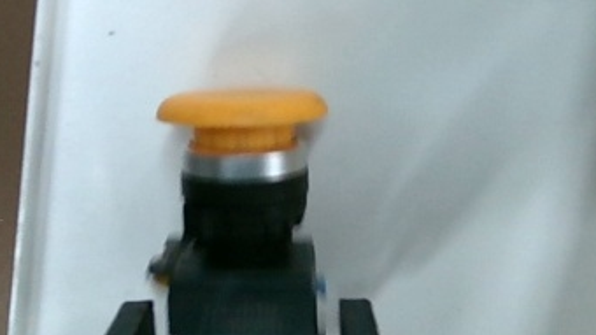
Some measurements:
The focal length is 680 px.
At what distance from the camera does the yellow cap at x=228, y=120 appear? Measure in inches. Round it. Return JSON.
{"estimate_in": 5}
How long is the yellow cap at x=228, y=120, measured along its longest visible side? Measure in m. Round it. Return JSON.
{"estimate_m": 0.03}
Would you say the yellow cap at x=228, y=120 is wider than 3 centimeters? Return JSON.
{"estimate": false}
